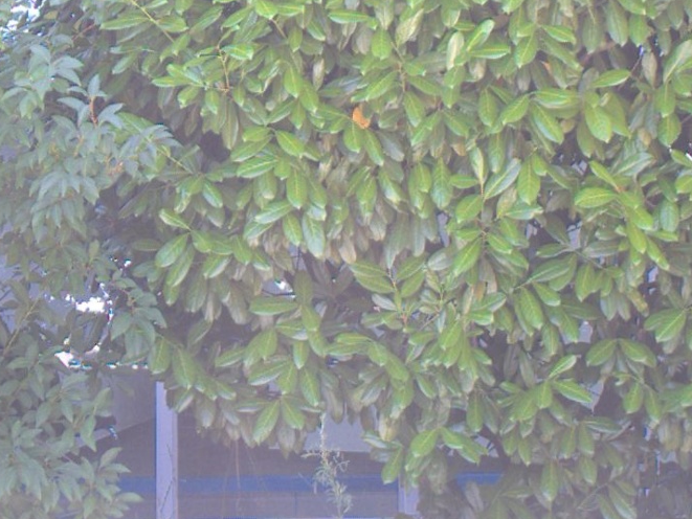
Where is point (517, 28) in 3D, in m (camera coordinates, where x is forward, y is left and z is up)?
(4.11, -0.41, 0.53)

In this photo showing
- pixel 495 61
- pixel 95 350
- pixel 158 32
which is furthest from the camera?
pixel 95 350

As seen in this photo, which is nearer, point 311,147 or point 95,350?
point 311,147

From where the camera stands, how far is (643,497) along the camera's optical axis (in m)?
5.16

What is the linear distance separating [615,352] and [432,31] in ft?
3.15

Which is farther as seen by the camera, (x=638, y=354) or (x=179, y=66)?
(x=638, y=354)

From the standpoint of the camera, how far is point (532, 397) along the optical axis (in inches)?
177

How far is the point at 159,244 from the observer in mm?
4669

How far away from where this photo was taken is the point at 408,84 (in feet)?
13.6

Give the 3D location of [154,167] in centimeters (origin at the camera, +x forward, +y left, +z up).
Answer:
(422, 48, 22)

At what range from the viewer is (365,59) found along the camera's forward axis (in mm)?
4231

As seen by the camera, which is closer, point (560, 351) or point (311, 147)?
point (311, 147)

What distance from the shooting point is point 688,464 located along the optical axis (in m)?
5.33

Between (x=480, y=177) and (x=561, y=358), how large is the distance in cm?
70

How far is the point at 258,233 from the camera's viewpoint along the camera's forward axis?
4.39 metres

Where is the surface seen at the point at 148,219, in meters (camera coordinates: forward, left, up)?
(4.77, 0.56, 0.11)

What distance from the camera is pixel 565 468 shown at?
467 cm

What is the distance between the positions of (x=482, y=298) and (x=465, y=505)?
1.01m

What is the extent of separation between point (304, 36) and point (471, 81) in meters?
0.43

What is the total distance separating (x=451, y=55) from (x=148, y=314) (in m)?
1.38

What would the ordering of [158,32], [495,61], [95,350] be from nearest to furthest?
[495,61] < [158,32] < [95,350]

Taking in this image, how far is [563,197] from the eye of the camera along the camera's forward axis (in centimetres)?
433

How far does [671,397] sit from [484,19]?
3.65 ft
